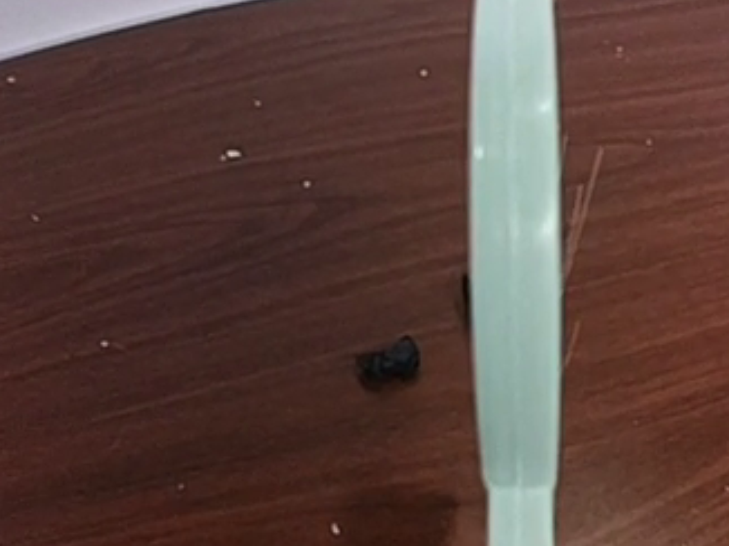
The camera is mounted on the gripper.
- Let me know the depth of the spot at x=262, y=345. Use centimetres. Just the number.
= 36.4
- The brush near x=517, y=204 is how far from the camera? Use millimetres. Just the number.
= 79
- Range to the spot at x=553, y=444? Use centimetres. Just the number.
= 8.7
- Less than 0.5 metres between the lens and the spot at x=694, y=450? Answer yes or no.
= Yes.
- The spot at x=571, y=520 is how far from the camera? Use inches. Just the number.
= 11.7
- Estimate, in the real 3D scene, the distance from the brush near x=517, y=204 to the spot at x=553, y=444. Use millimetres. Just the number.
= 30
